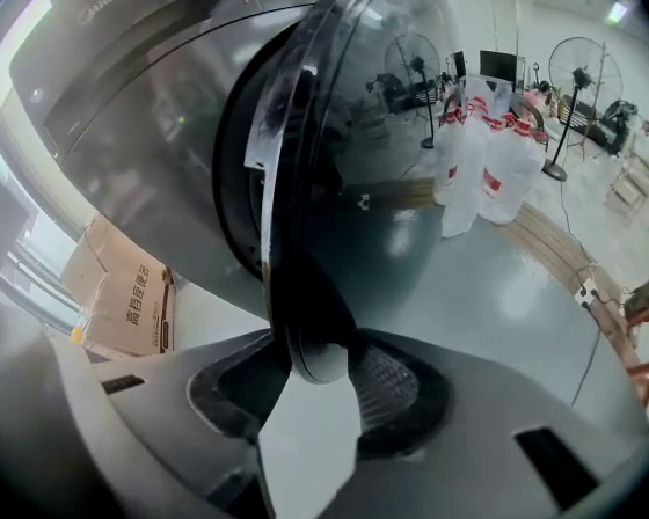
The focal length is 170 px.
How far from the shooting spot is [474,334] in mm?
468

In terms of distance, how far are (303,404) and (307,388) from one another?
5.9 cm

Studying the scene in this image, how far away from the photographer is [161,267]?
1.015 m

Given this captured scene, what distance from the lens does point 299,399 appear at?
0.528 meters

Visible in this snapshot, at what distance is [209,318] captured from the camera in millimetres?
813

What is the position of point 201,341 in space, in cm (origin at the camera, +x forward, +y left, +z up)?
(74.6, 62.1, -42.6)

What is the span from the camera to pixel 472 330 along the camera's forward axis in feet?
1.562

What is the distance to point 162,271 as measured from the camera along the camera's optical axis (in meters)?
1.002

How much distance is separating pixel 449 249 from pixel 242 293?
77.3 centimetres

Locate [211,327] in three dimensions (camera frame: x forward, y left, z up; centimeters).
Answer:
(77.9, 57.0, -35.4)

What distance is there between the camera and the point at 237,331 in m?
0.735

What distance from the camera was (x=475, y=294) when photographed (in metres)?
0.534

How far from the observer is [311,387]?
54.4 centimetres

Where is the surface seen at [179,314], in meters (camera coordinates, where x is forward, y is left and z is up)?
(0.881, 0.891, -0.357)
